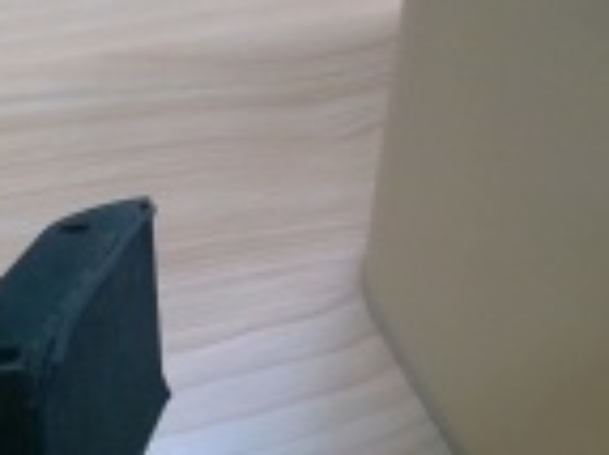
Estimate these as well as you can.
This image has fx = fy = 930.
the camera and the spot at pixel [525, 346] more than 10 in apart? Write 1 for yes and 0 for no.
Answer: 0
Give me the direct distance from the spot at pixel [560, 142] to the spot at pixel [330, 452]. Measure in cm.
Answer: roughly 7.8 cm
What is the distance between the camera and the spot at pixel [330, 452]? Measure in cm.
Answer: It's about 17.7 cm away.
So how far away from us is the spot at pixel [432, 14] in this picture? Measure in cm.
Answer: The camera is 16.3 cm from the spot at pixel [432, 14].
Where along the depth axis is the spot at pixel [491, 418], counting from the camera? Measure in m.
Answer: Its depth is about 0.167 m.
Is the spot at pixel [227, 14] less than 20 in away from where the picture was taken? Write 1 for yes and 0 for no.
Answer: 1
